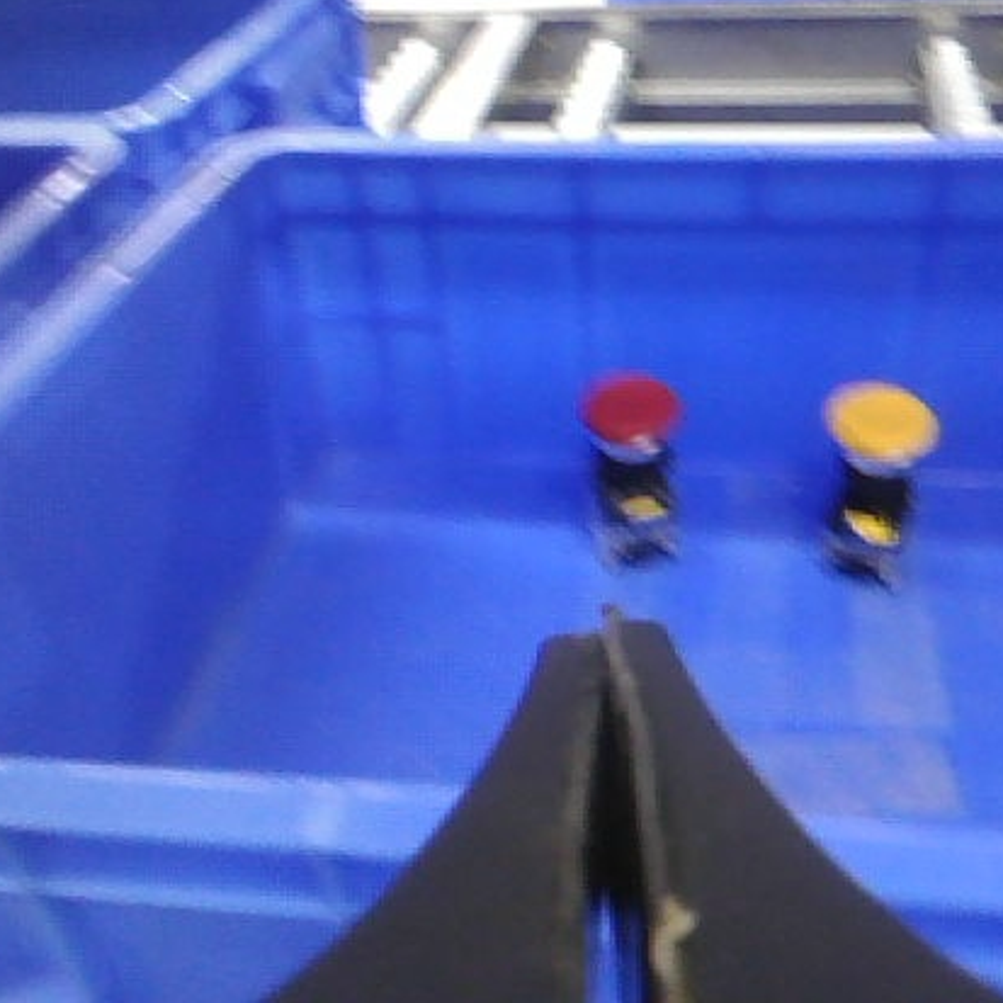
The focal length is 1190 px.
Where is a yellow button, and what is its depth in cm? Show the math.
Location: (877, 421)
Opposite edges: (825, 416), (939, 427)
Span in pixels = √((939 − 825)² + (427 − 416)²) = 115 px
Real span ≈ 4.1 cm
Distance from the camera = focal length × real span / span in pixels = 1190 × 4.1 / 115 = 42.4 cm
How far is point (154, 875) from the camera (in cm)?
23.6
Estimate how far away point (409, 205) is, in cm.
48.7
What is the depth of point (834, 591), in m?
0.480
